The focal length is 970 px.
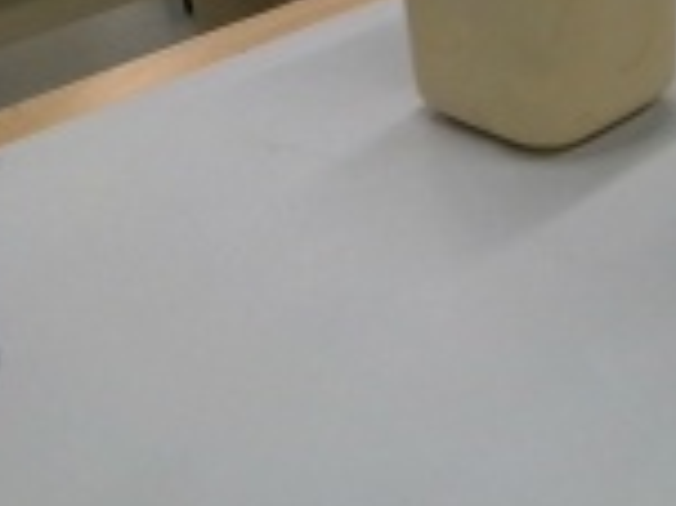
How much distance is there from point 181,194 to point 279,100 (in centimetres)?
8.2

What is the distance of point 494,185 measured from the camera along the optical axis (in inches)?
13.20

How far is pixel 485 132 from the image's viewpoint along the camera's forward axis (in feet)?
1.189

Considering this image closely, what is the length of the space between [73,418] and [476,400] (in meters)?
0.106

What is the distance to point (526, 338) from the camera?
267mm

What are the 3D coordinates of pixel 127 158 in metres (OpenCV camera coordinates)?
(-0.086, -0.039, 0.393)

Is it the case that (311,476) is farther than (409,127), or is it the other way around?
(409,127)

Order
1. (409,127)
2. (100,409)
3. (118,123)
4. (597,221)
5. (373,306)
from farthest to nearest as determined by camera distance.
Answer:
(118,123) > (409,127) > (597,221) > (373,306) > (100,409)

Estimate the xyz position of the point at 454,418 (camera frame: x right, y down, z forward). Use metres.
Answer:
(0.029, 0.040, 0.244)

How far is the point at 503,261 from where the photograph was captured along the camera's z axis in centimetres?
29.7

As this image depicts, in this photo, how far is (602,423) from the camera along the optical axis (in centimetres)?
23.7

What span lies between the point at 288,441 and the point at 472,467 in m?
0.046

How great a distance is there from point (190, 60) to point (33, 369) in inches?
11.44

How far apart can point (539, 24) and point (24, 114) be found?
292 mm

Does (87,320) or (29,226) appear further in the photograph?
(29,226)

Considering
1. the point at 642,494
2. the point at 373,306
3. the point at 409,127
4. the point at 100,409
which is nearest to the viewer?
the point at 642,494

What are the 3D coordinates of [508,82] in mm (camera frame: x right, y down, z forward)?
(59, -60, 334)

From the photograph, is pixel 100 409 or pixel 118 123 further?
pixel 118 123

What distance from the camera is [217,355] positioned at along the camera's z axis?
0.278m

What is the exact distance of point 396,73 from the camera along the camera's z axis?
0.431 meters

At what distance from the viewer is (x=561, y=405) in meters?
0.243

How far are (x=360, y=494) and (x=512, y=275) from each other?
3.61 inches

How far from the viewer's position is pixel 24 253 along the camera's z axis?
0.340 m
